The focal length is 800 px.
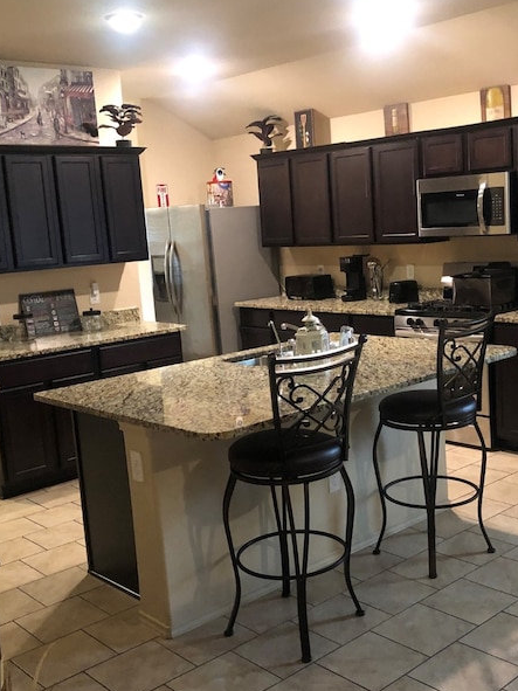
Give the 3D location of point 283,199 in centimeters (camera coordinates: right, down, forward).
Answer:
(21, -123, 676)

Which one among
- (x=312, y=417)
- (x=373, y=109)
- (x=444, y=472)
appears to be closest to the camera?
(x=312, y=417)

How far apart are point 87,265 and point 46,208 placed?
19.8 inches

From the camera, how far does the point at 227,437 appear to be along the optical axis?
8.60ft

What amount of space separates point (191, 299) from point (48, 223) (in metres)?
1.74

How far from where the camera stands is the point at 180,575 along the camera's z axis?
3118 mm

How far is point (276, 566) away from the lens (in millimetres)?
3460

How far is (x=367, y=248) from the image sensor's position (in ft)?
21.5

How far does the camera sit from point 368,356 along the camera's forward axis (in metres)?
3.78

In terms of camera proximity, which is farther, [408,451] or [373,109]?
[373,109]

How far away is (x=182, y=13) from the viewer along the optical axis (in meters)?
4.22

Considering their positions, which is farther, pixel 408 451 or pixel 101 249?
pixel 101 249

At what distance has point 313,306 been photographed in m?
6.29

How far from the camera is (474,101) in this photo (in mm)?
5590

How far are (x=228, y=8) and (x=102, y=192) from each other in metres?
1.78

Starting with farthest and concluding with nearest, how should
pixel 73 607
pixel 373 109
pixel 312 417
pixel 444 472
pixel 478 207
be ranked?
pixel 373 109, pixel 478 207, pixel 444 472, pixel 73 607, pixel 312 417

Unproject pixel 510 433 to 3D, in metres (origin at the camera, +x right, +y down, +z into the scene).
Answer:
(1.60, 0.56, 5.03)

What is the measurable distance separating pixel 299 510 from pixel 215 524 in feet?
1.49

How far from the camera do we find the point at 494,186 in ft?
16.7

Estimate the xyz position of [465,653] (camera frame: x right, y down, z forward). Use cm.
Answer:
(74, 109, 282)

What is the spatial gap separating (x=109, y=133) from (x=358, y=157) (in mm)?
1845

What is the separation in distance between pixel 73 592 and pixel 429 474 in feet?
5.48
